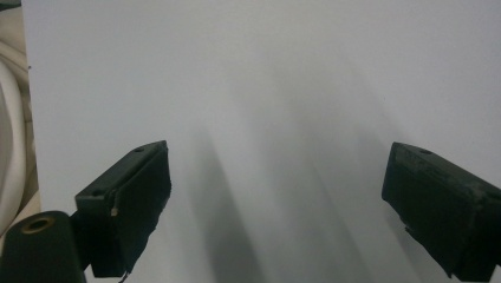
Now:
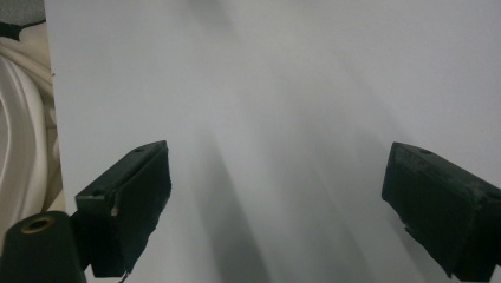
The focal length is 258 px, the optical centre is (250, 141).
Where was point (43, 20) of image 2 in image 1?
[18, 4]
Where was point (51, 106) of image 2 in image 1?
[28, 99]
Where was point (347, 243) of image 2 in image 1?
[343, 242]
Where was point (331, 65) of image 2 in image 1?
[326, 63]
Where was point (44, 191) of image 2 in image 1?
[23, 189]
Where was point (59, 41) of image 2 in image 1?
[39, 29]
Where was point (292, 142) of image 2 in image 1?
[288, 140]
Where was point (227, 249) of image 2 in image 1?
[222, 249]
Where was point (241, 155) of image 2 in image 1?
[236, 153]
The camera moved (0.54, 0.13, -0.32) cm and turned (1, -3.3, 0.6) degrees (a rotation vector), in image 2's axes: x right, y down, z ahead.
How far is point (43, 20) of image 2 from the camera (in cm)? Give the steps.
In image 1: (18, 4)
Lens distortion: small
Without the rotation = (18, 4) rotated by (-1, 3.3, -0.6) degrees = (44, 18)
Parallax in y = 18 − 20 = -2 px, too small to triangulate
Estimated depth ≈ 28.8 cm
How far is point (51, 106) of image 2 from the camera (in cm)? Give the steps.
In image 1: (28, 99)
Lens distortion: small
Without the rotation = (28, 99) rotated by (-1, 3.3, -0.6) degrees = (53, 108)
Parallax in x = 53 − 51 = 2 px, too small to triangulate
Estimated depth ≈ 22.3 cm
